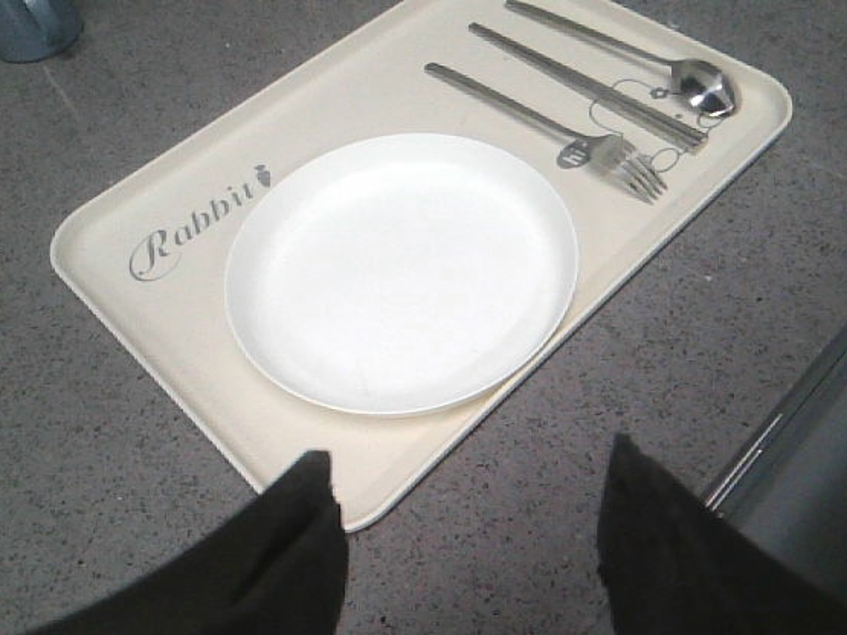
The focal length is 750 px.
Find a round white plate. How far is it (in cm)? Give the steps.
Pixel: (402, 273)
Edges: (226, 274), (576, 274)
Apparent span = 576 - 226 = 350 px
Physical span ≈ 18.2 cm
Depth = focal length * physical span / apparent span = 750 * 18.2 / 350 = 39.0 cm
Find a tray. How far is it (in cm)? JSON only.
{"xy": [139, 252], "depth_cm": 42.8}
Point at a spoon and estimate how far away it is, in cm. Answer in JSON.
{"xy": [699, 80], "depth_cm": 46.3}
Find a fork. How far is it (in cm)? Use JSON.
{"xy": [608, 156], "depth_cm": 44.3}
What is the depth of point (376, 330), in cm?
38.5
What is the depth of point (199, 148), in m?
0.47
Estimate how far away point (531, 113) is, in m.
0.47
